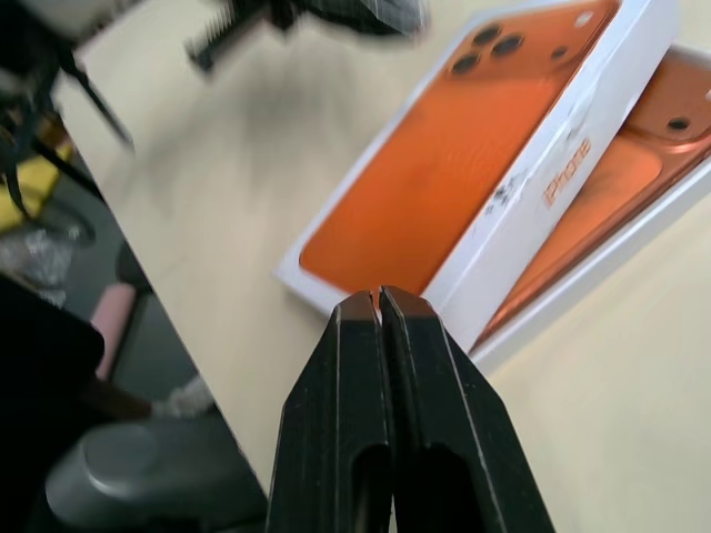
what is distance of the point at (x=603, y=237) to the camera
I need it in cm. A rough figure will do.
15 cm
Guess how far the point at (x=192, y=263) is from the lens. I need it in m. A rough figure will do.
0.26 m
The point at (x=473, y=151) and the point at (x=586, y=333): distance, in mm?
75 mm
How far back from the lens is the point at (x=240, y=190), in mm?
271 mm
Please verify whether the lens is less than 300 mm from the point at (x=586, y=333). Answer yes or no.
yes
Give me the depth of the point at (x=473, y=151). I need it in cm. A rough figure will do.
16 cm
